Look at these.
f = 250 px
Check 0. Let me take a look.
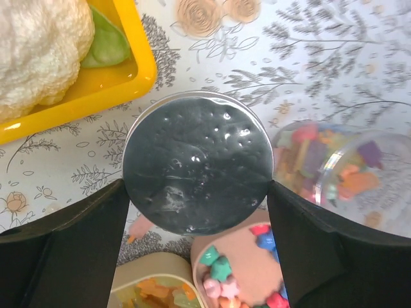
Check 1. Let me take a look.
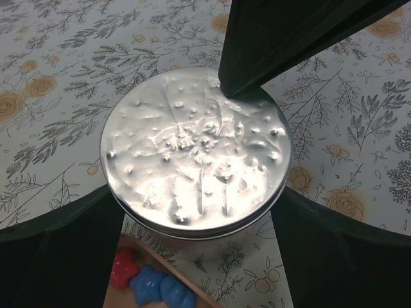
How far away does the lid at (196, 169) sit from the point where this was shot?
4.0 inches
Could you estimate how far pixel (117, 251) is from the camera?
6.8 inches
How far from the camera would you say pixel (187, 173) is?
4.0 inches
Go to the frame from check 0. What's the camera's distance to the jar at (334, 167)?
6.6 inches
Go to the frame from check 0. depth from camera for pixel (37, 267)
2.6 inches
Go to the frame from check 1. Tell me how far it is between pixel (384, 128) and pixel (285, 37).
7.6 inches
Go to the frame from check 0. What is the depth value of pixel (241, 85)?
9.3 inches
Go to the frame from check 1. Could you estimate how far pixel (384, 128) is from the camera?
8.9 inches
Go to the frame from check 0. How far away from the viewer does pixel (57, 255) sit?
2.9 inches
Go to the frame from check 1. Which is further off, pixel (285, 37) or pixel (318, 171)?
pixel (318, 171)
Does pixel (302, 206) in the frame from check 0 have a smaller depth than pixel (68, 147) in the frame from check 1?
yes
